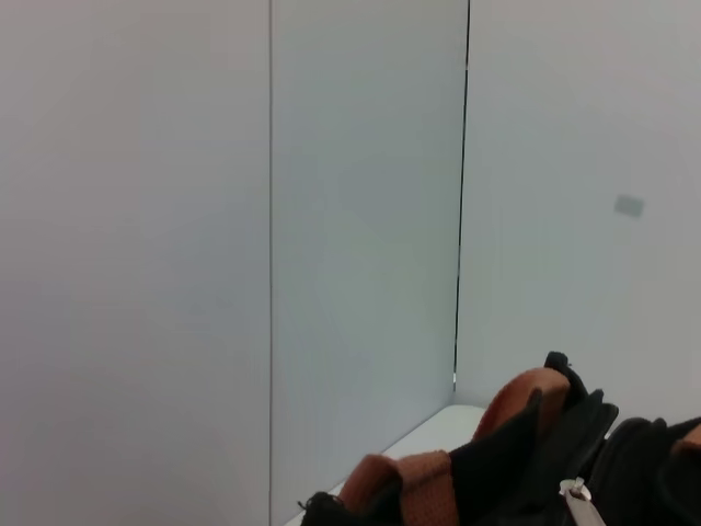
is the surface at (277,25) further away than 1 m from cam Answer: No
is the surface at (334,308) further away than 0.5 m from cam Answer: Yes
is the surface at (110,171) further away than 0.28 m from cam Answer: Yes
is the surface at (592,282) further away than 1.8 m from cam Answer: No
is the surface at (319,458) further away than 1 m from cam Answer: No
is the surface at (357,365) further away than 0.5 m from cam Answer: Yes
